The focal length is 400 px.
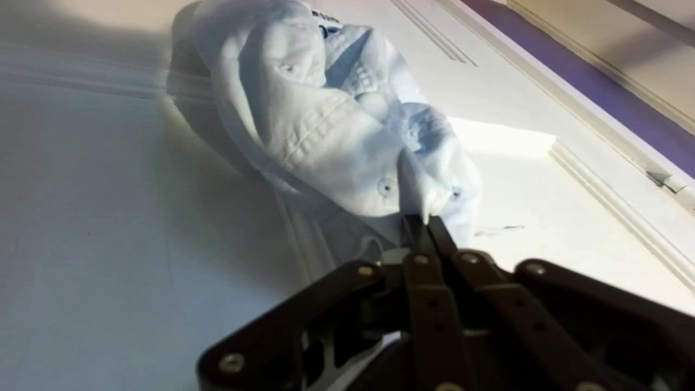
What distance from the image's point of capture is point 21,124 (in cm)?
22.2

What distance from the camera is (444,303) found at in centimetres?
9.7

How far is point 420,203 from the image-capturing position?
15.5 centimetres

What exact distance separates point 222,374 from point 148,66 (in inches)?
10.81

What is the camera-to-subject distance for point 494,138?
0.441 metres

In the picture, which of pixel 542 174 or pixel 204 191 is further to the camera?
pixel 542 174

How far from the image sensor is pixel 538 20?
3.935 ft

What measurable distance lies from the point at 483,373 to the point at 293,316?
0.149 ft

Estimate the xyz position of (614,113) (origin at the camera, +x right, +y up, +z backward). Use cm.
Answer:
(49.7, 15.9, -75.0)

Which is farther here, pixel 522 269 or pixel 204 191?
pixel 204 191

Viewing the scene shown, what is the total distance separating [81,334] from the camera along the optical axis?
0.157 meters

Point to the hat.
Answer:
(341, 146)

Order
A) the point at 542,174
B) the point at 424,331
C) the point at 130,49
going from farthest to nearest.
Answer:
1. the point at 542,174
2. the point at 130,49
3. the point at 424,331

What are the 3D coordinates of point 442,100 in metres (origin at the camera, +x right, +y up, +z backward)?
(0.101, 0.108, -0.439)

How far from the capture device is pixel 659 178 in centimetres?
50.1

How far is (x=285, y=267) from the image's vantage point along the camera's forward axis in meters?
0.214

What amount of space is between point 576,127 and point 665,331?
0.521 meters

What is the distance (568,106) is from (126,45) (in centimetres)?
57.5
